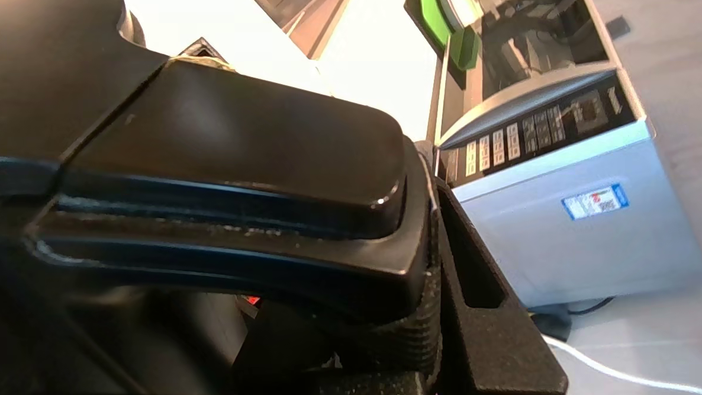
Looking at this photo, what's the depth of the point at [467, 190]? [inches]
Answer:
20.5
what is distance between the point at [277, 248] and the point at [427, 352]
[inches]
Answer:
1.3
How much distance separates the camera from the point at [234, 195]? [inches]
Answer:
2.0
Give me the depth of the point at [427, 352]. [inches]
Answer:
2.5
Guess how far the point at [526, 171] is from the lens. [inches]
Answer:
18.6
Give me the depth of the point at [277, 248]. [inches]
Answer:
2.0
